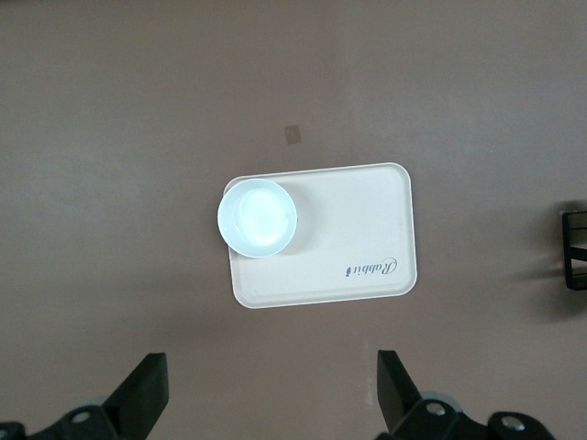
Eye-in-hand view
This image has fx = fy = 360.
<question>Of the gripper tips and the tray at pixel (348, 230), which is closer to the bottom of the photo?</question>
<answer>the gripper tips</answer>
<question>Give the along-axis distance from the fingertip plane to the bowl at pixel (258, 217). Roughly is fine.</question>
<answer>414 mm</answer>
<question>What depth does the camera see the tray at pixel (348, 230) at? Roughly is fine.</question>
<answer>590 mm</answer>
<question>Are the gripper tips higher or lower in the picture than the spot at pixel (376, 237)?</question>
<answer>lower</answer>
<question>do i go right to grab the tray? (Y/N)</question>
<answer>Y</answer>
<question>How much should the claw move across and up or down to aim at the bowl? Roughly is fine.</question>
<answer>52 mm left, 36 mm up</answer>
